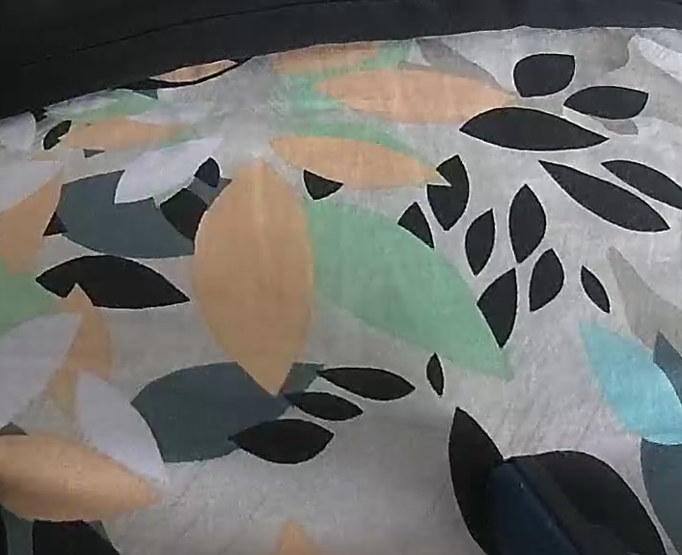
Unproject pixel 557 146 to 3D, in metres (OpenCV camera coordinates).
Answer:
(0.064, -0.038, 0.164)

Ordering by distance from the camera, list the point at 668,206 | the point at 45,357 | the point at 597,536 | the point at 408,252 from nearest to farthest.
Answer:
the point at 597,536 < the point at 45,357 < the point at 408,252 < the point at 668,206

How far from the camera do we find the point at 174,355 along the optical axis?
112mm

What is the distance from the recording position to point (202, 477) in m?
0.098

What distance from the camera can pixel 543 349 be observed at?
123mm

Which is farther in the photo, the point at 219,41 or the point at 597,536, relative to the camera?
the point at 219,41

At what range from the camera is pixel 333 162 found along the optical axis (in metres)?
0.148

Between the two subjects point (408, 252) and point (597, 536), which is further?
point (408, 252)

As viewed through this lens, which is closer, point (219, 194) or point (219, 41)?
point (219, 194)

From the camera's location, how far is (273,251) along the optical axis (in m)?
0.130

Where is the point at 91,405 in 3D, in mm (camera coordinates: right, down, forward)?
(-46, 24, 103)

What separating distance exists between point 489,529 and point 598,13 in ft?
0.676

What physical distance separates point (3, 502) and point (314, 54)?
0.492 feet

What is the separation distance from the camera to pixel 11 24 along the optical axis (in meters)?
0.157

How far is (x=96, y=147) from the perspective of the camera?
14.5 cm

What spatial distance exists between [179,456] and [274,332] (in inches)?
1.23

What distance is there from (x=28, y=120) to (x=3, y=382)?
8.5cm

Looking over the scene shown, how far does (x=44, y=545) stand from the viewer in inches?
3.33

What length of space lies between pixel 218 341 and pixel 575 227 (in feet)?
0.307

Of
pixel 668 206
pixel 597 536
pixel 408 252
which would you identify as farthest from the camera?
pixel 668 206

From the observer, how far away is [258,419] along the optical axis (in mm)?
106

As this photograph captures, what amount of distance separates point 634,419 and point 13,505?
125 millimetres

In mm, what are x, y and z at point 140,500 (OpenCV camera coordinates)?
(-34, 39, 94)
